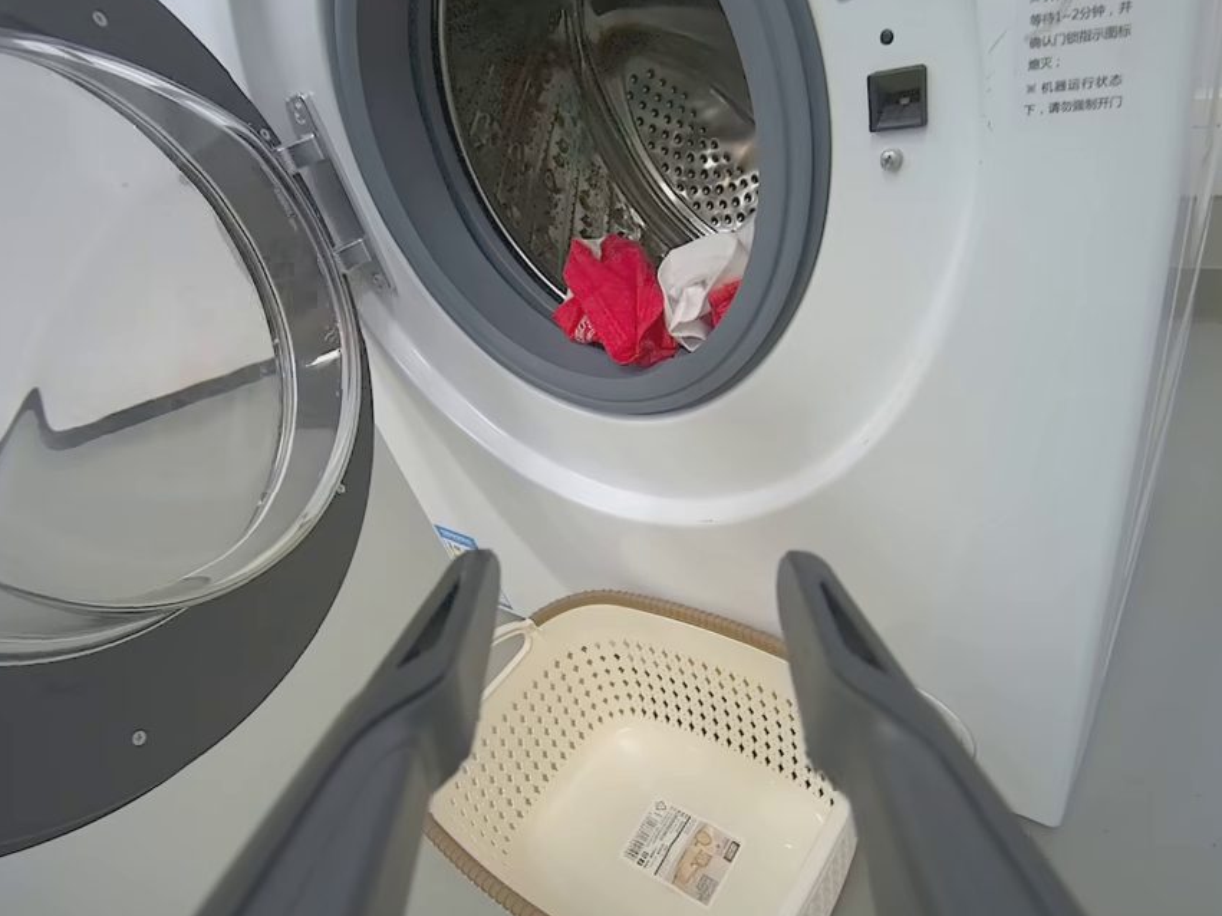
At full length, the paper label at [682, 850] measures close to 7.9 centimeters.
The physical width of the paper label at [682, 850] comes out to 5.2 centimeters.
